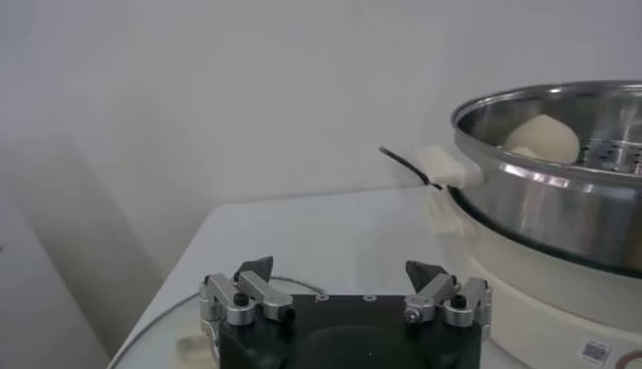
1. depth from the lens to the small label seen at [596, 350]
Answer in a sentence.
The camera is separated from the small label seen at [596, 350] by 0.270 metres.
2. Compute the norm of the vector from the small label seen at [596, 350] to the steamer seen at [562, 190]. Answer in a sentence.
From the small label seen at [596, 350] to the steamer seen at [562, 190] it is 0.144 metres.
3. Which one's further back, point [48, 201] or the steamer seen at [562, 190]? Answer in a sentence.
Depth comparison of point [48, 201] and the steamer seen at [562, 190]: the farther is point [48, 201].
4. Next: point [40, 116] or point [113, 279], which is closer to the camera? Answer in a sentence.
Between point [113, 279] and point [40, 116], the nearer to the camera turns out to be point [40, 116].
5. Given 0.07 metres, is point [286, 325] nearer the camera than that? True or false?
false
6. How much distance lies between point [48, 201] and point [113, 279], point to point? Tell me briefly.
From point [48, 201] to point [113, 279] it is 0.236 metres.
